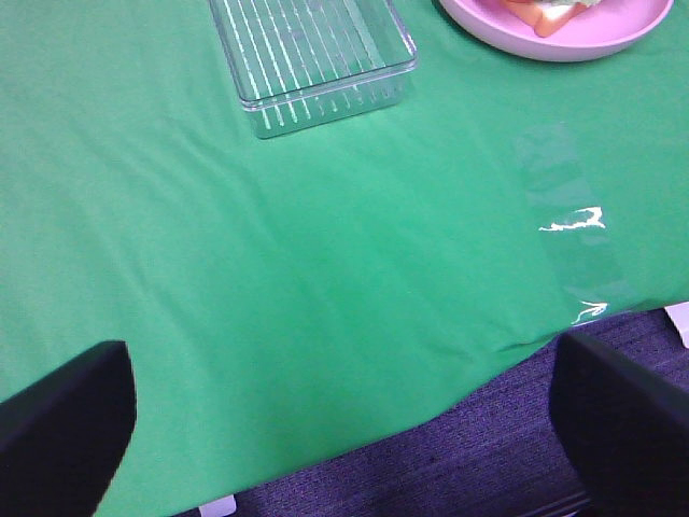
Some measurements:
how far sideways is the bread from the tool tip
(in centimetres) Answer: right by 17.2 centimeters
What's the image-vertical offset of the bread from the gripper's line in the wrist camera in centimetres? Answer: up by 8.4 centimeters
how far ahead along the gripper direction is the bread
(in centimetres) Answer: 37.0 centimeters
